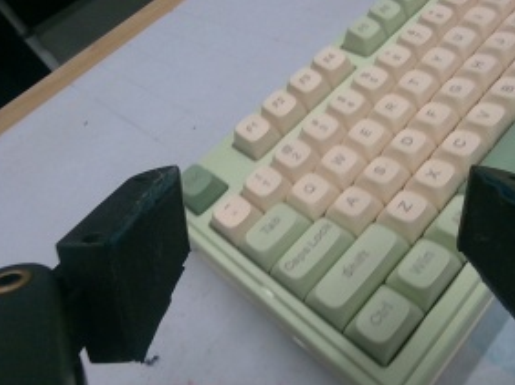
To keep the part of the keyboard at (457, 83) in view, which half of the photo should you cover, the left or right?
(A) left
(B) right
(A) left
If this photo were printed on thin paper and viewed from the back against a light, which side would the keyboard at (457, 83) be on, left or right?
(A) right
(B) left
(B) left
